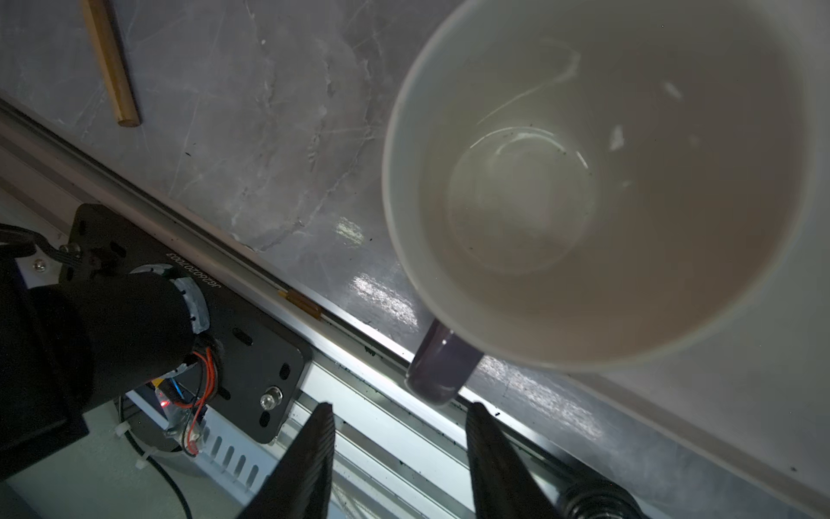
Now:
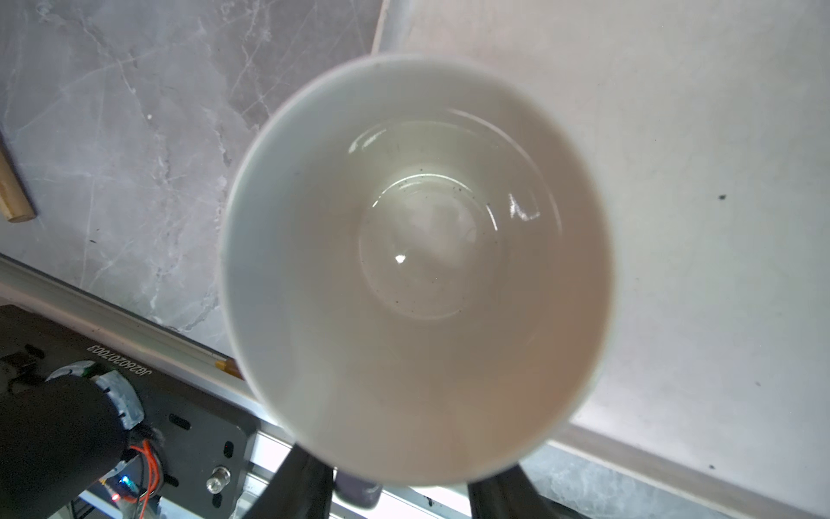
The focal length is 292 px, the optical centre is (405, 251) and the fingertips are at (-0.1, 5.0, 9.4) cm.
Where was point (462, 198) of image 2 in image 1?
[563, 163]
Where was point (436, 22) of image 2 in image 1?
out of view
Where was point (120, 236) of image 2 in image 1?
[215, 152]
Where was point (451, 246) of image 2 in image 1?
[538, 208]
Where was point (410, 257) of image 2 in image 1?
[495, 206]
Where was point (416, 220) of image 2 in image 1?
[509, 173]
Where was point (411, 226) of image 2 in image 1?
[504, 177]
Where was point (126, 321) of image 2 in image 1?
[199, 239]
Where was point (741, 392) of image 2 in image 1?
out of view
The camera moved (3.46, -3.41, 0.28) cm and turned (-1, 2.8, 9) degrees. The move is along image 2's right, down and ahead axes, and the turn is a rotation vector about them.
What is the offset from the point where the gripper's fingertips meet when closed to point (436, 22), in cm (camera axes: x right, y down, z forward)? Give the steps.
In image 1: out of view, so can't triangulate
Depth by eye ≈ 13.4 cm
Right of the camera ≈ 1.5 cm
Down from the camera ≈ -9.9 cm
From the fingertips = (right, down, depth) − fingertips = (1.5, -9.9, 13.4) − (-0.1, 5.0, 9.4) = (1.6, -14.9, 4.0) cm
If I closed now, would that point be between the fingertips? no
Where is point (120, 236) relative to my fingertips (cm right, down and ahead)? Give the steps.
In image 1: (215, 152)
Lens distortion: small, but non-square pixels can throw off triangulation
Depth by eye ≈ 17.9 cm
Right of the camera = (x − centre x) × depth ÷ focal length = (120 − 405) × 17.9 ÷ 292 = -17.5 cm
Down from the camera = (y − centre y) × depth ÷ focal length = (236 − 251) × 17.9 ÷ 292 = -0.9 cm
From the fingertips = (right, down, depth) − fingertips = (-17.5, -0.9, 17.9) − (-0.1, 5.0, 9.4) = (-17.4, -5.9, 8.5) cm
If I closed now, would that point be between the fingertips? no
